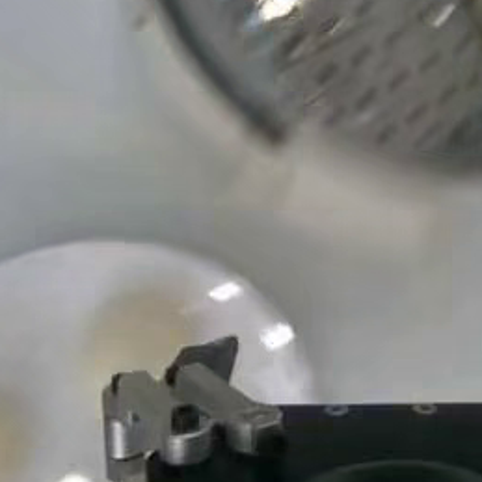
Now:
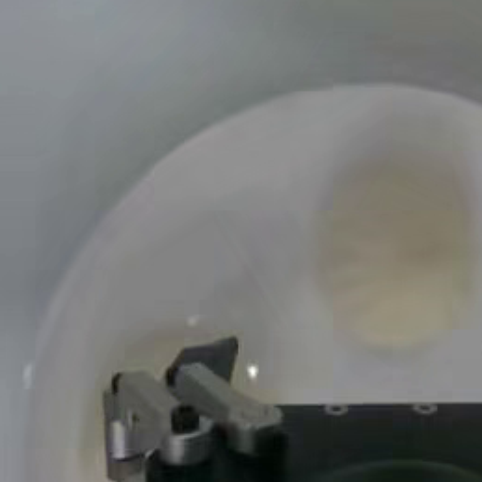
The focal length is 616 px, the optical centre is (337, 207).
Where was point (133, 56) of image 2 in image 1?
out of view
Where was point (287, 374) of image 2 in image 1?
[44, 424]
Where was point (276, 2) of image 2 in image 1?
[95, 170]
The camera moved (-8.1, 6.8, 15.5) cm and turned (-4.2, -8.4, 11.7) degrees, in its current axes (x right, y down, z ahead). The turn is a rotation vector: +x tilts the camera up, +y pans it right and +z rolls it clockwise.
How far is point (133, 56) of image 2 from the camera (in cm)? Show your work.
In image 1: out of view, so can't triangulate
Depth by eye ≈ 27.1 cm
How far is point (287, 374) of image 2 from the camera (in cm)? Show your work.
In image 1: (44, 424)
Lens distortion: small
Without the rotation = (44, 424) rotated by (4.2, 8.4, -11.7) degrees = (194, 407)
Parallax in x = 194 − 287 = -93 px
Pixels from centre = 194 − 337 = -143 px
Depth = (focal length × move right − pixels from centre × move ahead) / parallax = (616 × (-8.1) − (-143) × 15.5) / (-93) = (-4989.6 − (-2216.5)) / (-93) = -2773.1 / (-93) = 29.8 cm
